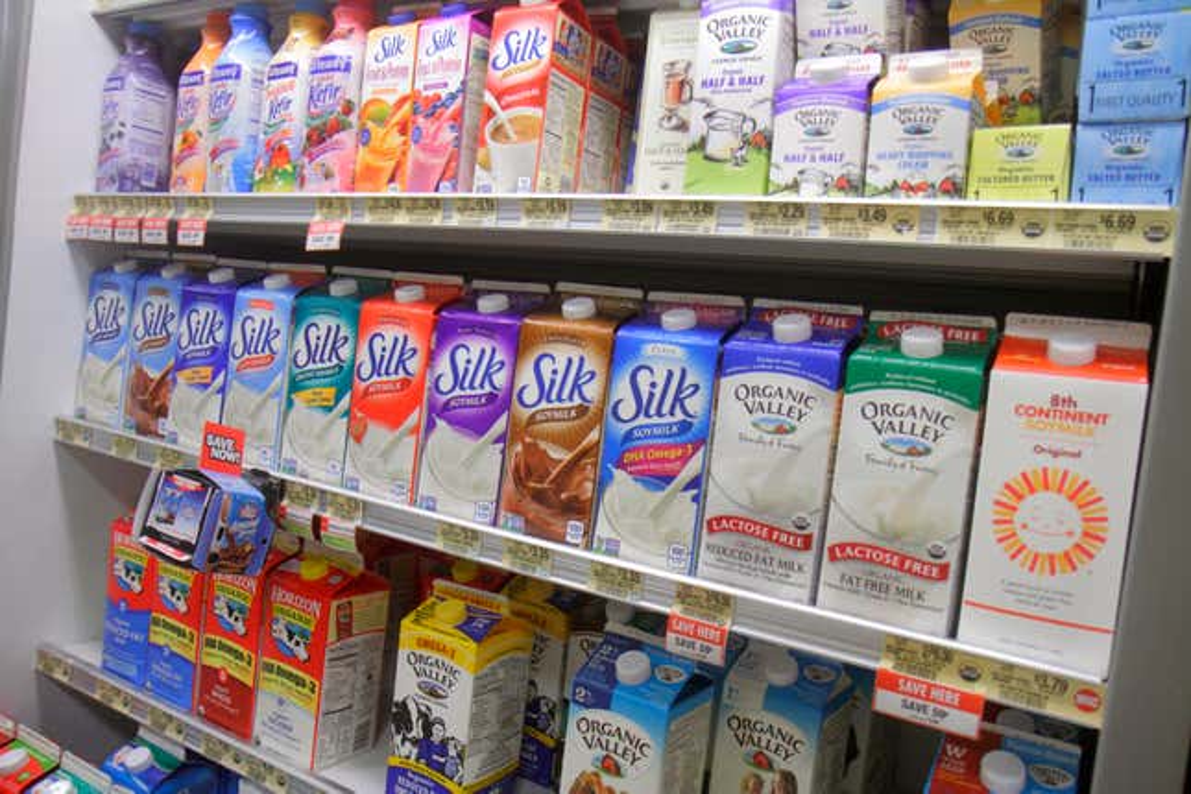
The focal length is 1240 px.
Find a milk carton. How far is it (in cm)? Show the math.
Position in the image: (1057, 488)
Opposite edges: (1034, 658), (1079, 322)
Size in pixels = sqrt((1079 - 1034)**2 + (658 - 322)**2) = 339 px
Physical size ~ 25.2 cm
Depth = focal length * physical size / size in pixels = 1240 * 25.2 / 339 = 92.2 cm
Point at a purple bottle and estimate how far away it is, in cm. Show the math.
Position in the image: (137, 117)
Opposite edges: (132, 191), (143, 23)
Size in pixels = sqrt((143 - 132)**2 + (191 - 23)**2) = 168 px
Physical size ~ 21.0 cm
Depth = focal length * physical size / size in pixels = 1240 * 21.0 / 168 = 155.0 cm
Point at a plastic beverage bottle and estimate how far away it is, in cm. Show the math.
Position in the image: (196, 109)
Opposite edges: (181, 192), (213, 12)
Size in pixels = sqrt((213 - 181)**2 + (192 - 12)**2) = 183 px
Physical size ~ 21.7 cm
Depth = focal length * physical size / size in pixels = 1240 * 21.7 / 183 = 147.0 cm
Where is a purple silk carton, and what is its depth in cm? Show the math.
Position in the image: (469, 405)
Opposite edges: (453, 516), (488, 292)
Size in pixels = sqrt((488 - 453)**2 + (516 - 292)**2) = 227 px
Physical size ~ 21.8 cm
Depth = focal length * physical size / size in pixels = 1240 * 21.8 / 227 = 119.1 cm
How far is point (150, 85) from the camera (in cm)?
155.7
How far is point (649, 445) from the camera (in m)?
1.094
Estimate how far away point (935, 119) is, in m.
0.984
